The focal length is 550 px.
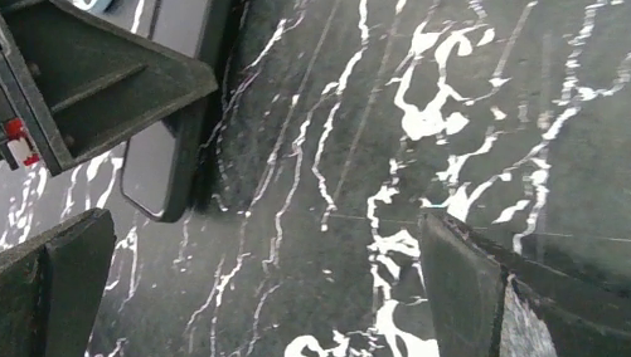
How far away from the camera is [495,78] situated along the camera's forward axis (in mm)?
182

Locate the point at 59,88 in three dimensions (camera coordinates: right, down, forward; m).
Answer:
(-0.100, -0.035, 0.208)

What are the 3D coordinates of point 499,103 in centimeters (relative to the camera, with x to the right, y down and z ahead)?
(6.0, -2.5, 18.0)

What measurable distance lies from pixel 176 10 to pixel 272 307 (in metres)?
0.157

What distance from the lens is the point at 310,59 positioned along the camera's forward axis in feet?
0.781

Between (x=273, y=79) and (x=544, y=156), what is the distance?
12.8cm

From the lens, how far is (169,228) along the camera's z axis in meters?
0.301

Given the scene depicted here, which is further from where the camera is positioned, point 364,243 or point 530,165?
point 364,243

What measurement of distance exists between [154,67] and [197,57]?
0.116ft

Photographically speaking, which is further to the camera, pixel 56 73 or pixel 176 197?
pixel 176 197

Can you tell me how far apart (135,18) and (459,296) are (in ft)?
0.976

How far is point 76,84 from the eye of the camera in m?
0.212

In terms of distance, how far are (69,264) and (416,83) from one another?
0.441ft

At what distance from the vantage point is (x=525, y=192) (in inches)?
6.82

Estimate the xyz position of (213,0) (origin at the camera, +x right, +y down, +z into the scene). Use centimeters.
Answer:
(-4.9, -8.6, 25.8)

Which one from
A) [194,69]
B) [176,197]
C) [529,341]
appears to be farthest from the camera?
[176,197]

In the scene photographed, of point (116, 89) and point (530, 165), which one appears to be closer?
point (530, 165)

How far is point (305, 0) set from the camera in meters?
0.242

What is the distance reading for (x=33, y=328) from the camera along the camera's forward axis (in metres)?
0.103

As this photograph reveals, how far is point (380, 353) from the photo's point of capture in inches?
8.07

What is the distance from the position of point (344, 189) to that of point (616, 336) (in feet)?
0.523

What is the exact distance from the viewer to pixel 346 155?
221 mm

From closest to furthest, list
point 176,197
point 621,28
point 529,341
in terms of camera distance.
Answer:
point 529,341
point 621,28
point 176,197
